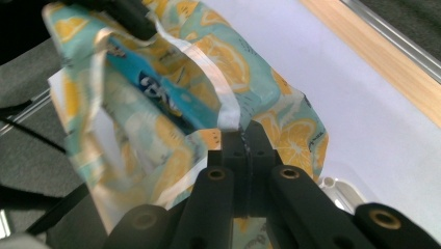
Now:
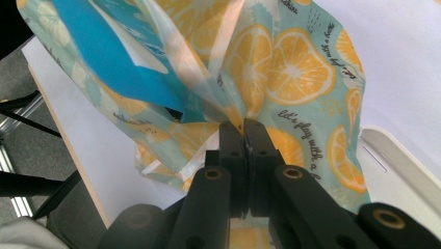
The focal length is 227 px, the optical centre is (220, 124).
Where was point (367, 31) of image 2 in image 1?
[342, 101]
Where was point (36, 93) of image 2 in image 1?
[29, 103]
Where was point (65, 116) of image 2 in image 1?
hidden
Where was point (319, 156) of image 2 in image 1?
hidden
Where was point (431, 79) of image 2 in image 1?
[386, 144]
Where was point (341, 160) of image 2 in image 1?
hidden
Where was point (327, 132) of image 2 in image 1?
hidden
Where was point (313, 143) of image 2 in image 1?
hidden
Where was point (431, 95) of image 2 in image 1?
[385, 156]
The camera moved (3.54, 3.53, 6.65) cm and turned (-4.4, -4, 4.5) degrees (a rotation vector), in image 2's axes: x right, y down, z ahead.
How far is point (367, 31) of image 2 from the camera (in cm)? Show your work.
Match in image 1: (342, 101)
Lens distortion: small
Without the rotation = (342, 101) rotated by (4.4, 4, -4.5) degrees = (362, 71)
Disparity in y = 71 - 31 = 40 px
Pixels from centre = 71 - 124 = -53 px
Depth = (focal length * move down - pixels from centre * move ahead) / disparity = (227 * 3.53 - (-53) * 6.65) / 40 = (801.31 - (-352.45)) / 40 = 1153.76 / 40 = 28.8 cm
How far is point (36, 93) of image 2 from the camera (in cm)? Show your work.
Match in image 1: (29, 103)
Lens distortion: small
Without the rotation = (29, 103) rotated by (4.4, 4, -4.5) degrees = (52, 101)
Disparity in x = 52 - 36 = 16 px
Pixels from centre = 52 - 220 = -168 px
Depth = (focal length * move right - pixels from centre * move ahead) / disparity = (227 * 3.54 - (-168) * 6.65) / 16 = (803.58 - (-1117.2)) / 16 = 1920.78 / 16 = 120.0 cm
